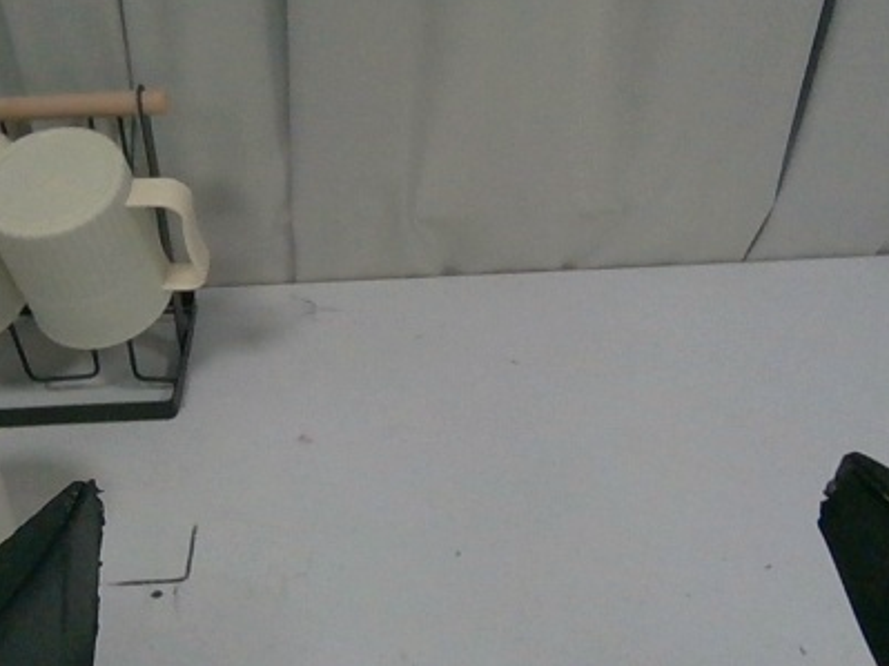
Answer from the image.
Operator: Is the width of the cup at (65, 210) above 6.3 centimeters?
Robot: yes
